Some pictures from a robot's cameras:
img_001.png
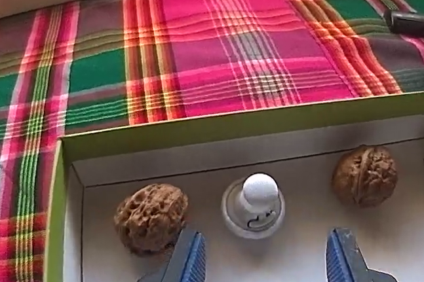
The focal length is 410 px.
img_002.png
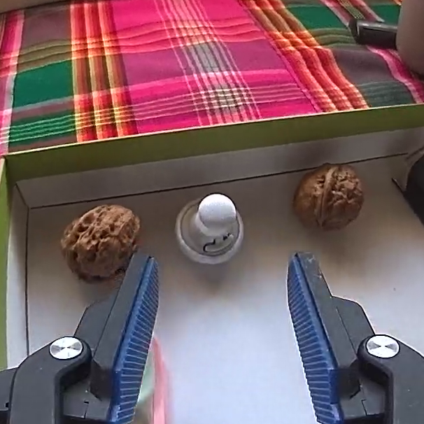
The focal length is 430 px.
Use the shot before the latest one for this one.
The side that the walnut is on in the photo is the right.
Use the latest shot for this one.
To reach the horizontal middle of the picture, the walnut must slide left.
